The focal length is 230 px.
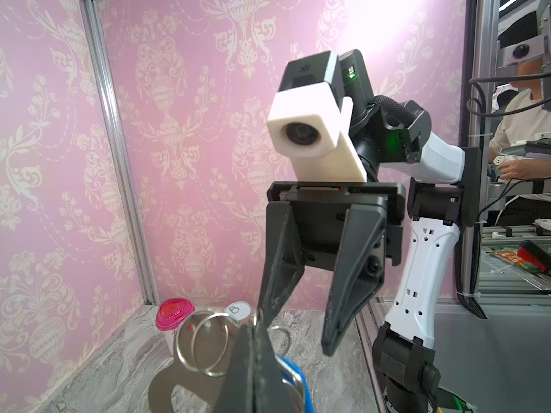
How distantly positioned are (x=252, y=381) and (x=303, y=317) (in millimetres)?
675

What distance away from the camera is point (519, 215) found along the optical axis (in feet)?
3.696

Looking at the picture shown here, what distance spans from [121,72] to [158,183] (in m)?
0.348

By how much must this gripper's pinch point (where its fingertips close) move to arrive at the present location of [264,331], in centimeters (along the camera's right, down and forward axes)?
(0.6, -0.6, -0.8)

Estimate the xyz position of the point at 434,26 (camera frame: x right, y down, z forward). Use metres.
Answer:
(0.366, -0.391, 0.570)

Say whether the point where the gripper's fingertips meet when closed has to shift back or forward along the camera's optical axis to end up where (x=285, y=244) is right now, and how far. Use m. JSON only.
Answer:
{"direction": "forward", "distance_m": 0.072}

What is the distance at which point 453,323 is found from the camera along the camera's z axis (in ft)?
2.063

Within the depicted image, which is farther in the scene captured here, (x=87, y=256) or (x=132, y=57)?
(x=132, y=57)

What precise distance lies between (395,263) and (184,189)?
0.699 metres

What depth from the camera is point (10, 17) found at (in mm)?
462

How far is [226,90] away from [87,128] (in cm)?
43.0

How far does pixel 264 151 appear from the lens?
68.9 cm

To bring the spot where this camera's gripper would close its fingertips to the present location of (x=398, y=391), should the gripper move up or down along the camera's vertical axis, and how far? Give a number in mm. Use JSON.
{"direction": "down", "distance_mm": 232}

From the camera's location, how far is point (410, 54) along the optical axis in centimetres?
58.9

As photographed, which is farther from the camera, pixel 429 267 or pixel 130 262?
pixel 130 262

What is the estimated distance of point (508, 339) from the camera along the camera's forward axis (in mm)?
576

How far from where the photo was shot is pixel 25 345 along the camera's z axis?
472mm

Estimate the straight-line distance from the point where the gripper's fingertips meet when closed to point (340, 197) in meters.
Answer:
0.106

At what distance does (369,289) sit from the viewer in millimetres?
166

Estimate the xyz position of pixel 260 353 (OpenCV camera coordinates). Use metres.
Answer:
(-0.005, 0.044, 0.075)

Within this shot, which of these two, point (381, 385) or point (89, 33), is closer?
point (381, 385)

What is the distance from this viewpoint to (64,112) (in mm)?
576

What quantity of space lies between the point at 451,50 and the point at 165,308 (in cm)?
91.4

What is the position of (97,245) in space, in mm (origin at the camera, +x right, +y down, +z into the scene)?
(-545, 112, 659)

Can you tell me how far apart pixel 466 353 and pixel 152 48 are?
1.085 m

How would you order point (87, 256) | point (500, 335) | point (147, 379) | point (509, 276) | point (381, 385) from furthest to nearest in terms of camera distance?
point (509, 276) > point (87, 256) > point (500, 335) > point (147, 379) > point (381, 385)

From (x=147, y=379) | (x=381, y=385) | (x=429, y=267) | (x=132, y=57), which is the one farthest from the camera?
(x=132, y=57)
